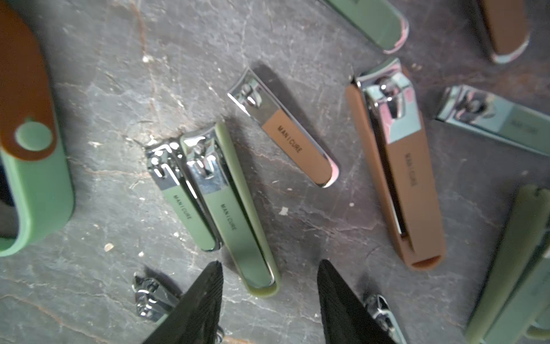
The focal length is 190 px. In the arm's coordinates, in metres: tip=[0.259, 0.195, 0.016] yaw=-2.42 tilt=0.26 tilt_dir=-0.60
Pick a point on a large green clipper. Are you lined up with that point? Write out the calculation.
Large green clipper: pixel (237, 214)
Where the gripper would land: (272, 269)
Gap right in the picture ≈ -0.016 m
Gap up in the picture ≈ 0.030 m
Picture right, in the arm's axes = (cos(yaw), sin(yaw)) = (cos(-2.42), sin(-2.42)) = (-0.751, -0.661)
Picture up, in the arm's axes = (-sin(yaw), cos(yaw)) = (0.661, -0.751)
Move = gap right × picture right + gap up × picture up = -0.016 × (-0.751, -0.661) + 0.030 × (0.661, -0.751) = (0.032, -0.012) m
New position = tip + move = (0.259, 0.195) + (0.032, -0.012) = (0.291, 0.183) m
Distance to move = √(0.032² + (-0.012)²) = 0.034 m
Lined up (within 0.02 m)? 0.034 ≥ 0.02, so no
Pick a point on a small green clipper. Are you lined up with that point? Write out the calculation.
Small green clipper: pixel (181, 193)
Where the gripper would land: (272, 269)
Gap right in the picture ≈ -0.043 m
Gap up in the picture ≈ 0.039 m
Picture right, in the arm's axes = (cos(yaw), sin(yaw)) = (cos(-2.42), sin(-2.42)) = (-0.751, -0.661)
Picture up, in the arm's axes = (-sin(yaw), cos(yaw)) = (0.661, -0.751)
Move = gap right × picture right + gap up × picture up = -0.043 × (-0.751, -0.661) + 0.039 × (0.661, -0.751) = (0.058, -0.001) m
New position = tip + move = (0.259, 0.195) + (0.058, -0.001) = (0.317, 0.194) m
Distance to move = √(0.058² + (-0.001)²) = 0.058 m
Lined up (within 0.02 m)? 0.058 ≥ 0.02, so no
